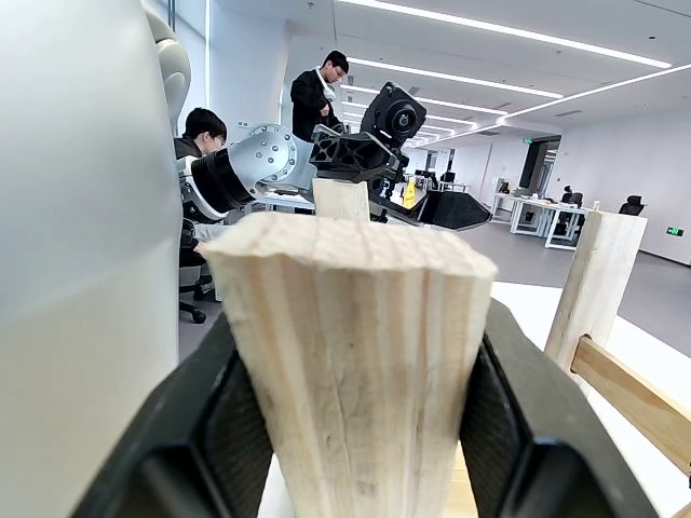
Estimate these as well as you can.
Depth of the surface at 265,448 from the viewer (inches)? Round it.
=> About 3 in.
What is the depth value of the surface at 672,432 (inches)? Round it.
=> About 9 in.
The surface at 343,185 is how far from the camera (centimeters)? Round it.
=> About 27 cm.
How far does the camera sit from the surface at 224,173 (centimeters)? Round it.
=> About 34 cm.
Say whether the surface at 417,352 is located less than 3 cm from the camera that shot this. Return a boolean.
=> False
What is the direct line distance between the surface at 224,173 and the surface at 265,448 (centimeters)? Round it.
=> About 33 cm.
